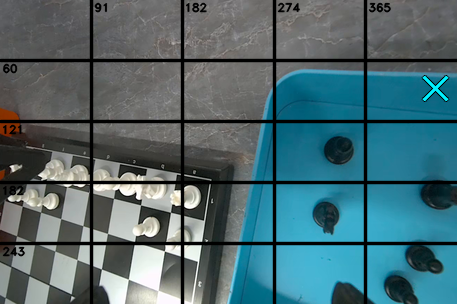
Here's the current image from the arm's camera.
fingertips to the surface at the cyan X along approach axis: 7 centimeters
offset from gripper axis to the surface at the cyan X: right: 12 centimeters / up: 6 centimeters
